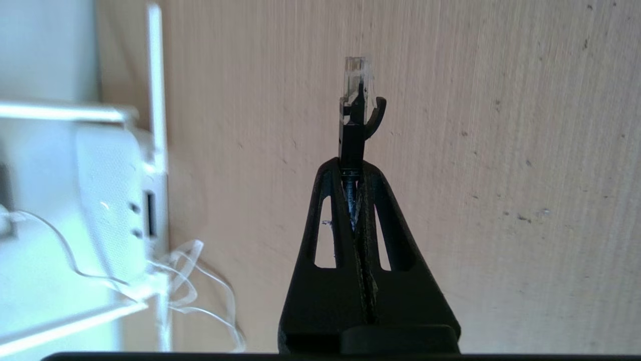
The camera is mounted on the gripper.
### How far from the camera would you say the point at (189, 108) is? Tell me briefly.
The point at (189, 108) is at a depth of 34.1 cm.

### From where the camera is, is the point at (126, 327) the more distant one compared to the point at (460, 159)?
Yes.

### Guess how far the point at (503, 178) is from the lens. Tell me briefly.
The camera is separated from the point at (503, 178) by 22.0 cm.

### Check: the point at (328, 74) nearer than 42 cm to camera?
Yes.

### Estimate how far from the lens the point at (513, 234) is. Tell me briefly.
The distance from the camera to the point at (513, 234) is 22.4 cm.

